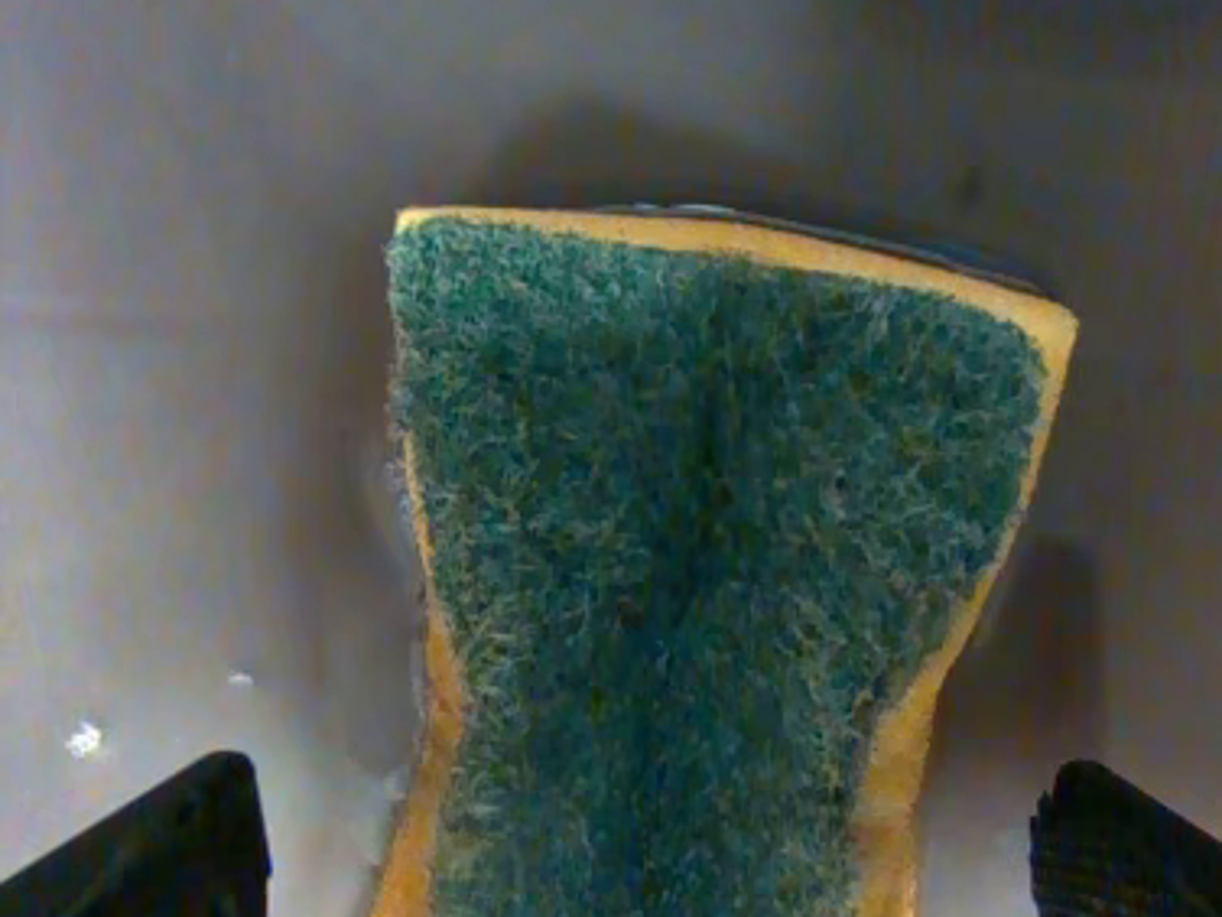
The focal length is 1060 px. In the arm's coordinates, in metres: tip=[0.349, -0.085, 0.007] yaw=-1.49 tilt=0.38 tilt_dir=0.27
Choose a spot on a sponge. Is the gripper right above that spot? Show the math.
Sponge: at (710, 570)
Spot straight below the gripper: (643, 815)
Offset right in the image: about 0.006 m
Offset up in the image: about 0.024 m
Image right, in the arm's axes = (cos(yaw), sin(yaw)) = (cos(-1.49), sin(-1.49)) = (0.081, -0.997)
Image up, in the arm's axes = (-sin(yaw), cos(yaw)) = (0.997, 0.081)
Move = offset right * image right + offset up * image up = 0.006 * (0.081, -0.997) + 0.024 * (0.997, 0.081) = (0.024, -0.004) m
Goal = tip + move = (0.349, -0.085) + (0.024, -0.004) = (0.373, -0.089) m
Distance to move = sqrt(0.024^2 + (-0.004)^2) = 0.024 m
Lined up (within 0.02 m)? 0.024 >= 0.02, so no
